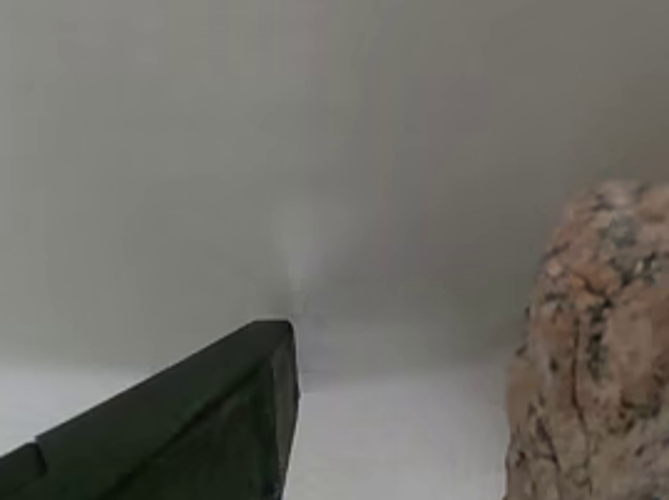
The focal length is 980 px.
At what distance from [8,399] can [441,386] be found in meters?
0.051

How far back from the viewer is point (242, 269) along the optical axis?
4.49 inches

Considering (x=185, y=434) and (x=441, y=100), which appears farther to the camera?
(x=441, y=100)

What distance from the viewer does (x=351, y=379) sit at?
0.381 feet

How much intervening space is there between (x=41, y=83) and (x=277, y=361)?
3.9 cm

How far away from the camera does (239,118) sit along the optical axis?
10.8 cm

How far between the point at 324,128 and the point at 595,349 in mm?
43

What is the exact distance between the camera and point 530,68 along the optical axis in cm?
10.1

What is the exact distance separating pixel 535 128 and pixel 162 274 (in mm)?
45

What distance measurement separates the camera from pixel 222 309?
0.116 metres

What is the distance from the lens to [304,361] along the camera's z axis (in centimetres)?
11.6

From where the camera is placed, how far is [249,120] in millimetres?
108

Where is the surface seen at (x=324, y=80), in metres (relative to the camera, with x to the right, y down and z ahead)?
(-0.001, -0.018, 0.105)

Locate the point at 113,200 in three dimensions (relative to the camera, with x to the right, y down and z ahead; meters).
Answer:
(-0.024, -0.006, 0.114)

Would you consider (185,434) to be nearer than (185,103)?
Yes

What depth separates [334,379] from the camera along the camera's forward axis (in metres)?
0.116

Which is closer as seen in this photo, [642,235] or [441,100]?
[642,235]

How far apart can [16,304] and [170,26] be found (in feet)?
0.123

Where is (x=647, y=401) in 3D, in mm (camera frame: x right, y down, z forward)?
(24, 12, 75)

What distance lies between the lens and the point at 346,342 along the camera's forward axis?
0.376ft
